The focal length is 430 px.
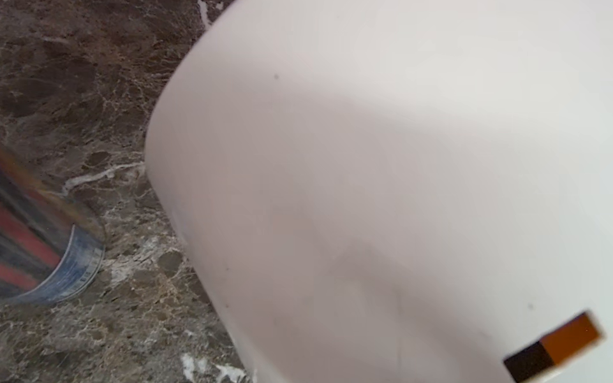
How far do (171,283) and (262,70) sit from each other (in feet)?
0.783

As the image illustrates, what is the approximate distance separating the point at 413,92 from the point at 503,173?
2.7 centimetres

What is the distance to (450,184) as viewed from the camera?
0.096 metres

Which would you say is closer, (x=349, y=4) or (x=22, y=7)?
(x=349, y=4)

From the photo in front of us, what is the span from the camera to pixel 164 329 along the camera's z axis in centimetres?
30.3

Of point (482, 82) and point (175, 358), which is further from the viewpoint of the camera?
point (175, 358)

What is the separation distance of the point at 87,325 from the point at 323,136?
261 mm

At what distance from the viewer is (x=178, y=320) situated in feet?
1.005

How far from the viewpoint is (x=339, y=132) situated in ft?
0.329

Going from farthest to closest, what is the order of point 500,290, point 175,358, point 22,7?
1. point 22,7
2. point 175,358
3. point 500,290

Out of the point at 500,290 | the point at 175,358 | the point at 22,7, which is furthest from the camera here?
the point at 22,7

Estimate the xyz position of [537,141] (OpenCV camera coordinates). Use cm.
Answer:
(5.4, -1.1, 9.5)

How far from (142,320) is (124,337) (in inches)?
0.57

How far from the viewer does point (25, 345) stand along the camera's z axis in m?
0.288

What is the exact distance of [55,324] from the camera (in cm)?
29.3

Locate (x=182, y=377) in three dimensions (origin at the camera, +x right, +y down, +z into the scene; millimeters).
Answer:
(-83, 118, 299)

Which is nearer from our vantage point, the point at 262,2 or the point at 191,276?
the point at 262,2

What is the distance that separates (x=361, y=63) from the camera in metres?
0.099

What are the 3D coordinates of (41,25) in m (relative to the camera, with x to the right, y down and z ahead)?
(-0.192, -0.114, 0.331)

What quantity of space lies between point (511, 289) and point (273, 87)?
2.75 inches

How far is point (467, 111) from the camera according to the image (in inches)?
3.80

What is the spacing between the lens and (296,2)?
102mm
